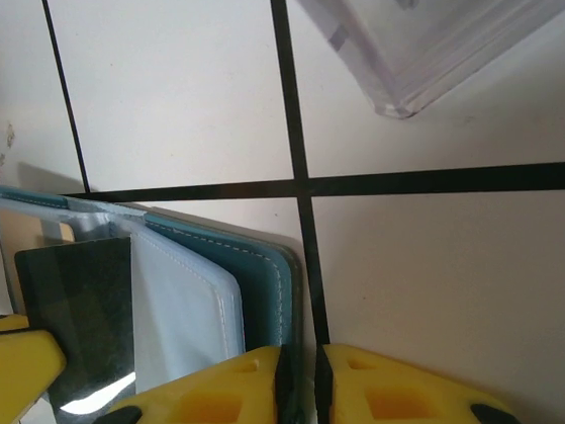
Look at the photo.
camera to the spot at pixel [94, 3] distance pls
4.7 in.
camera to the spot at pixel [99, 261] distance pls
4.9 in.
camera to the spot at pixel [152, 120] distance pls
4.5 in.
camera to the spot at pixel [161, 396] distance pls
2.7 in.
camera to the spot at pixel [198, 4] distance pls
3.6 in.
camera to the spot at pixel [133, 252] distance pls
4.8 in.
